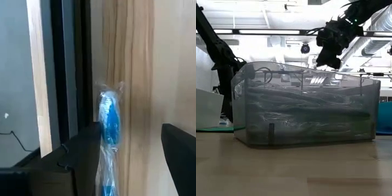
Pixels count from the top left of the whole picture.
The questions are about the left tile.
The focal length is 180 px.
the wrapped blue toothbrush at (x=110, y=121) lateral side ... left
